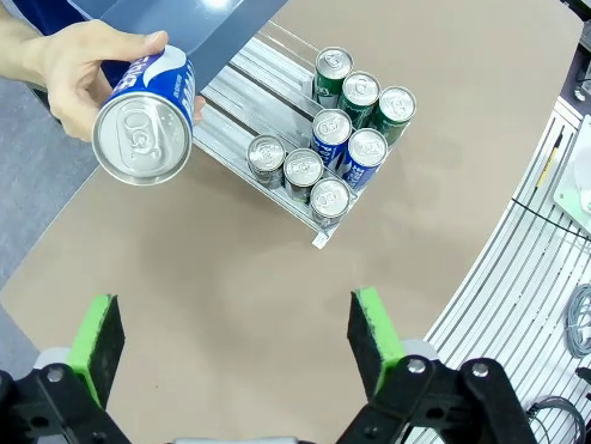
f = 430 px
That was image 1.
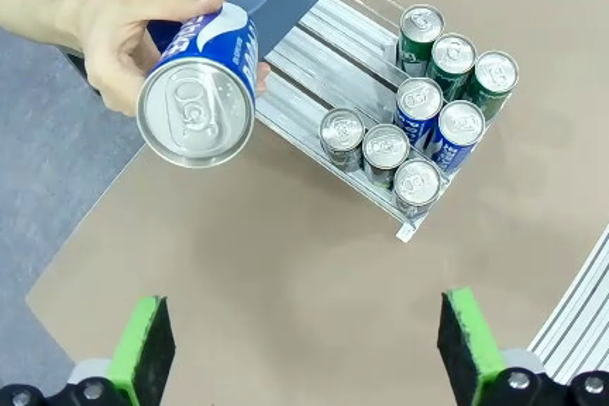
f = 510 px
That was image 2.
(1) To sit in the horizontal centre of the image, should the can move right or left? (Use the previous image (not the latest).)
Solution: right
